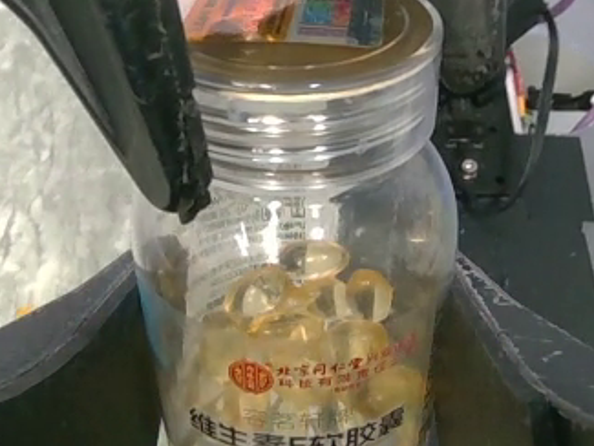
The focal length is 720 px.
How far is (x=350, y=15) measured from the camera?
92mm

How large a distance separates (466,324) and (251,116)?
0.045 meters

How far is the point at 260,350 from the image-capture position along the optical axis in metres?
0.101

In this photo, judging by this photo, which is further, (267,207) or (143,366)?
(143,366)

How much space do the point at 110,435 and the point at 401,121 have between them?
0.196ft

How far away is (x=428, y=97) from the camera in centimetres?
9.1

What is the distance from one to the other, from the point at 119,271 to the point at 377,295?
47 millimetres

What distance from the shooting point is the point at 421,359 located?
0.112 meters

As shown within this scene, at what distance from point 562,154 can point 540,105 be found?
36 mm

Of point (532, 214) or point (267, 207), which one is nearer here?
point (267, 207)

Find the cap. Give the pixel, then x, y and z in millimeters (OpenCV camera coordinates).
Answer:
[307,28], at (1, -24, 89)

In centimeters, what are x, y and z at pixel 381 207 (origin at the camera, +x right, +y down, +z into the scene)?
(1.1, -0.2, 9.7)

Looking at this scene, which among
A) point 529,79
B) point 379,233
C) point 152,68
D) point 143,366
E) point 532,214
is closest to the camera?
point 152,68

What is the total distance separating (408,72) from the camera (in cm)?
8.4

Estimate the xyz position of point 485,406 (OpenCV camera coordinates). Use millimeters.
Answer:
(24, 23, 91)

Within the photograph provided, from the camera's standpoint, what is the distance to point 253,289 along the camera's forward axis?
3.84 inches

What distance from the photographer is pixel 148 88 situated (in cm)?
7.5

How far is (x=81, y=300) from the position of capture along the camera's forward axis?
0.109 metres
